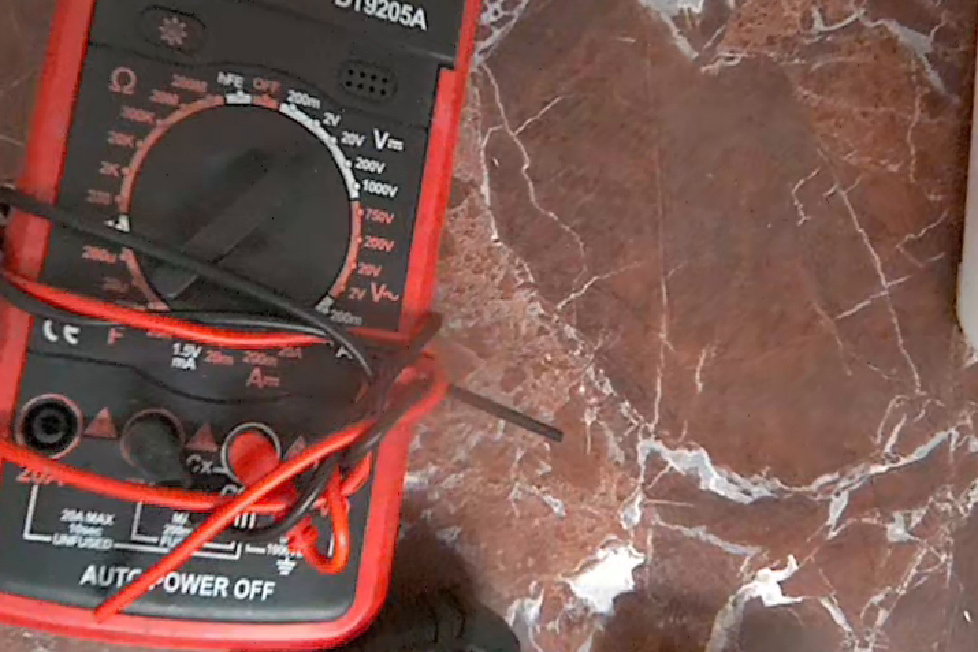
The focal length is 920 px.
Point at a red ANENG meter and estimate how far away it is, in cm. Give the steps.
Position in the image: (200, 394)
Endpoints: (28, 144), (446, 188)
Apparent span = √((446 - 28)² + (188 - 144)²) = 420 px
Physical span ≈ 8.4 cm
Depth = focal length · physical span / apparent span = 920 · 8.4 / 420 = 18.4 cm
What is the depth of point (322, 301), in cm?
19.1
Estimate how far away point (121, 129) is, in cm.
18.2
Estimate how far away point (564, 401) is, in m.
0.246
